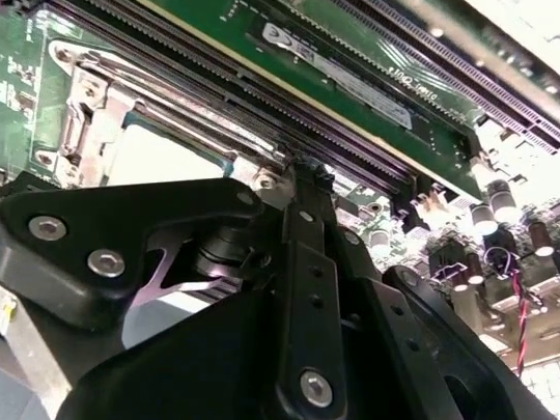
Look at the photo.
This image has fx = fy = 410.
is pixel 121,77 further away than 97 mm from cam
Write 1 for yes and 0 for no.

1

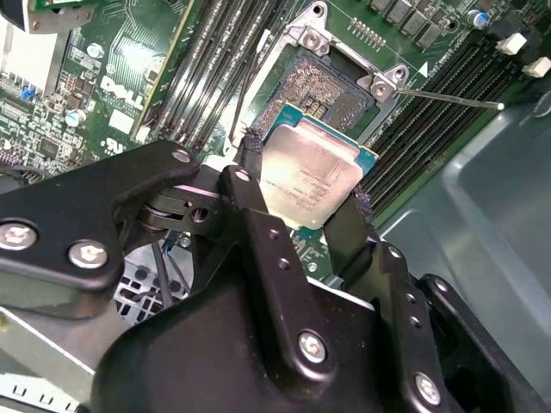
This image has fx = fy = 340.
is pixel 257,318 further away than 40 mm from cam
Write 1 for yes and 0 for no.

1

